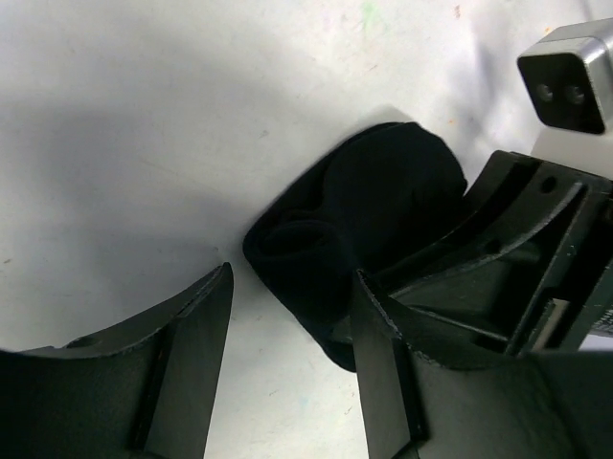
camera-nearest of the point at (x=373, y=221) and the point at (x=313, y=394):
the point at (x=373, y=221)
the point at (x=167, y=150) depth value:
12 centimeters
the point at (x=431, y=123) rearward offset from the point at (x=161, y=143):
8 centimeters
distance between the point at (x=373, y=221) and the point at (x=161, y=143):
10 centimeters
